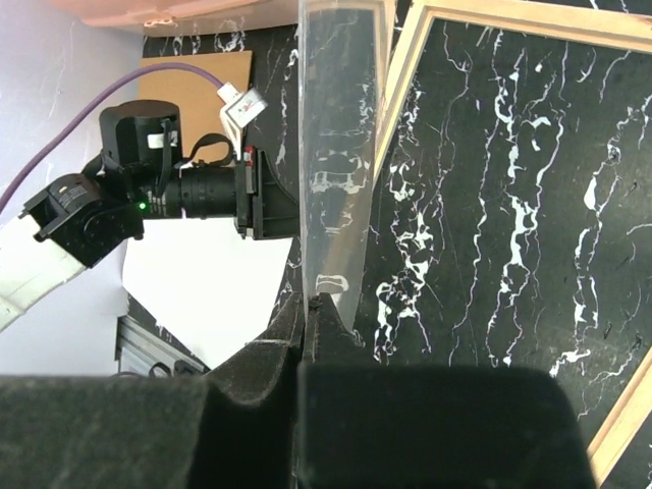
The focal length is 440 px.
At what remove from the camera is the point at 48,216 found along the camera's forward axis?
1.316 ft

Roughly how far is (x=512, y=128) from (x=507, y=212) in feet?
0.252

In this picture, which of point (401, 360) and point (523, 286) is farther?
point (401, 360)

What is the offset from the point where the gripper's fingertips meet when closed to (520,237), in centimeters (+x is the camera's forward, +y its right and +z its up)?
(25.3, 18.4, 2.5)

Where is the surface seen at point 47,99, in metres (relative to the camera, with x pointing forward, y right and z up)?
(0.715, -0.450, 0.234)

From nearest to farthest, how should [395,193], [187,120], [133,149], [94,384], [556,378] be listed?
[94,384]
[556,378]
[133,149]
[395,193]
[187,120]

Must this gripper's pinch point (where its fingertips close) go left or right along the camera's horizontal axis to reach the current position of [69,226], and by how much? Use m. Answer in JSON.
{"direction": "left", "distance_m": 0.220}

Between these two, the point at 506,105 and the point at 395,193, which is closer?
the point at 506,105

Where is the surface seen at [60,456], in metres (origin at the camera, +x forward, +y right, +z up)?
(0.030, -0.018, -0.014)

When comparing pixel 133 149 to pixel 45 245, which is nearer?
pixel 45 245

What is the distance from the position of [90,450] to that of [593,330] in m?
0.420

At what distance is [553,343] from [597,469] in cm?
10.7

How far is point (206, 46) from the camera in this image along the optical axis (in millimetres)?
679

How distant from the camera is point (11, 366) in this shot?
2.466 ft

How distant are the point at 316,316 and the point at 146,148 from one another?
374 mm

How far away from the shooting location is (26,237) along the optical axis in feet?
1.269

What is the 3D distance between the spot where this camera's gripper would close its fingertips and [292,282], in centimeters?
44.0

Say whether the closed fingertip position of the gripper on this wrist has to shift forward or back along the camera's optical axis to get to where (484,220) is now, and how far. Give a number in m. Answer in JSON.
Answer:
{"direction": "forward", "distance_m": 0.275}

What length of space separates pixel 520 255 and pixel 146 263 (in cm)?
66.1

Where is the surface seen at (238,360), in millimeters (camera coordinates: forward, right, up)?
(86, -17, -23)

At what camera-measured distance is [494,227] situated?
41.7cm

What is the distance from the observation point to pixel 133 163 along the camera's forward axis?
430 millimetres

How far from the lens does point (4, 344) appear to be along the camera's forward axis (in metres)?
0.737

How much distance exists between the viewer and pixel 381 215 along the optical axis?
497mm

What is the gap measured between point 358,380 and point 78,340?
94.3cm

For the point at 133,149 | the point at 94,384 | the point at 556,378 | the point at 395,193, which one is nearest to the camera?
the point at 94,384

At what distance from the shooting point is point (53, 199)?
1.330 feet
